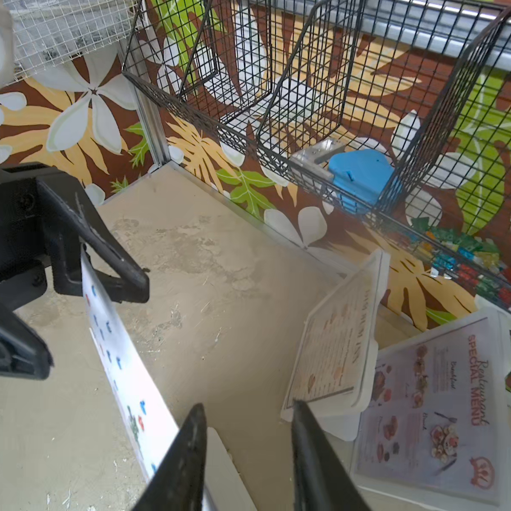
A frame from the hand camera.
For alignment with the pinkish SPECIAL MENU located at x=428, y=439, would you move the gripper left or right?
right
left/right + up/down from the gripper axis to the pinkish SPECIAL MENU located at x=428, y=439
right 180 millimetres; down 193 millimetres
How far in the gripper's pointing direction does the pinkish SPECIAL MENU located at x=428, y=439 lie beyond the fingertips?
117 millimetres
